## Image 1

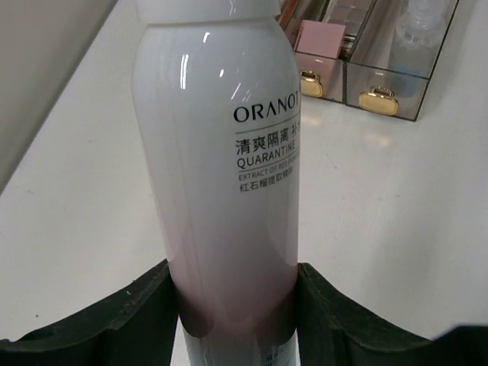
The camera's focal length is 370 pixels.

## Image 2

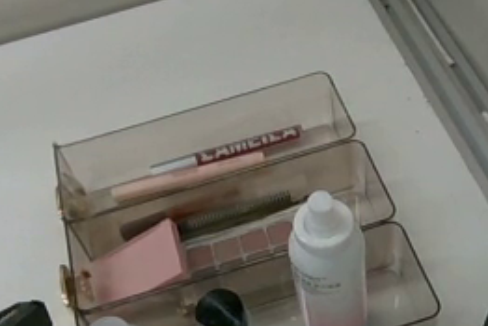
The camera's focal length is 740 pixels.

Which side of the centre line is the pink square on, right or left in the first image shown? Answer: right
